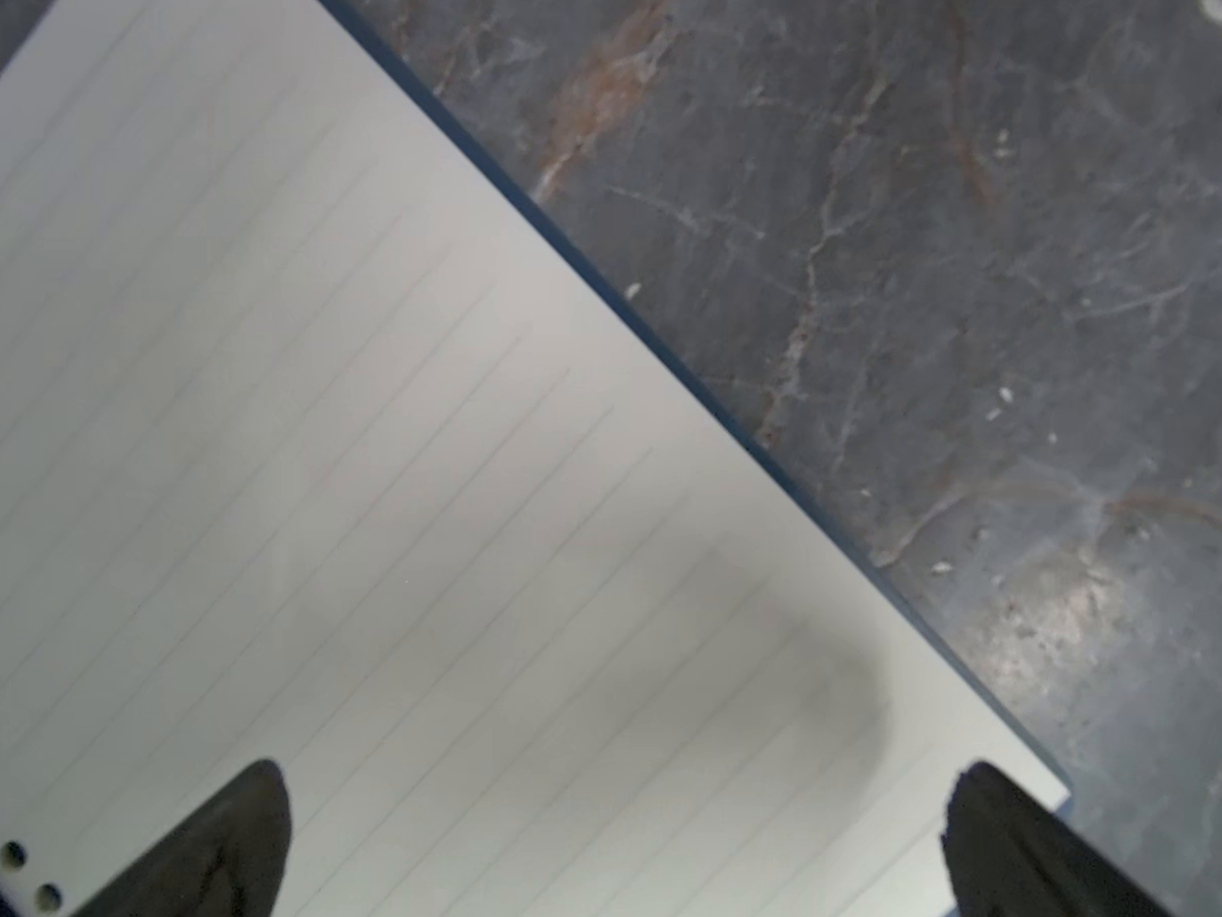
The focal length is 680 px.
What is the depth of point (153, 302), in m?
0.119
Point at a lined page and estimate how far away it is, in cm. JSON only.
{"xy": [340, 438], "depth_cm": 11.7}
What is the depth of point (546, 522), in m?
0.115
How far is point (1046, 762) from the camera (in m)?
0.111
